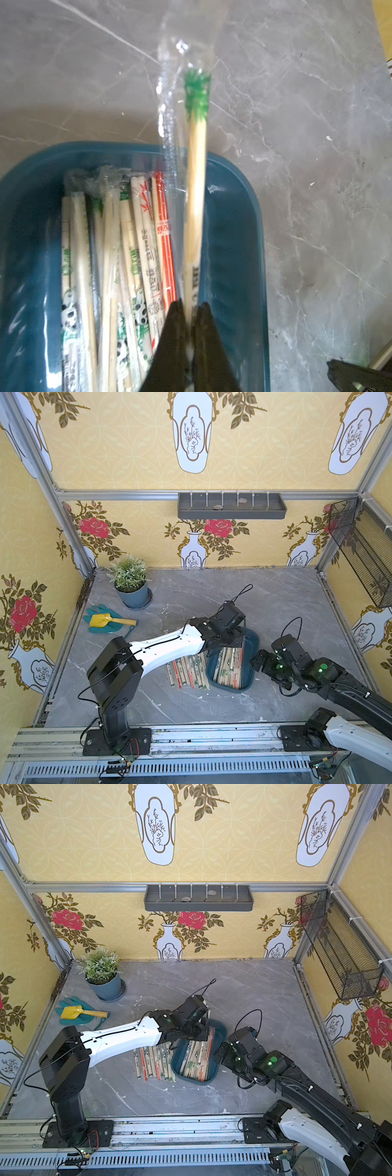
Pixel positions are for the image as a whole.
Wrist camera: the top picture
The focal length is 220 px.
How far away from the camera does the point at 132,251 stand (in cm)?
16.5

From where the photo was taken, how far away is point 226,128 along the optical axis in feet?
0.75

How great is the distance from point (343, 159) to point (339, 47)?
0.15 metres

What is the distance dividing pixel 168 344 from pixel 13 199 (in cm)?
10.0

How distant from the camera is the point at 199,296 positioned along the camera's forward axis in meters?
0.20

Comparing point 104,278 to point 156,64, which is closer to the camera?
point 104,278

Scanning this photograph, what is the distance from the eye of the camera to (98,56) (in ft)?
0.59

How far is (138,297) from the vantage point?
16.4 cm

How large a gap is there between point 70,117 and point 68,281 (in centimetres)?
11.7

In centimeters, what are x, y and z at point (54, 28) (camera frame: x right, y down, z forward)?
(-11.5, -12.6, 16.7)

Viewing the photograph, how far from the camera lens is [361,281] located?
0.988 feet

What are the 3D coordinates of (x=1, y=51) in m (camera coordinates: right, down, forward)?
(-0.144, -0.101, 0.152)

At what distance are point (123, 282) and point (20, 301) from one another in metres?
0.06

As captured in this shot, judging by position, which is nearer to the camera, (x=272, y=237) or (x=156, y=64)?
(x=156, y=64)

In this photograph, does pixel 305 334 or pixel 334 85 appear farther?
pixel 334 85

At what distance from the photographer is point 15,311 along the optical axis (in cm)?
12.4

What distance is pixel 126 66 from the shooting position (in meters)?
0.19
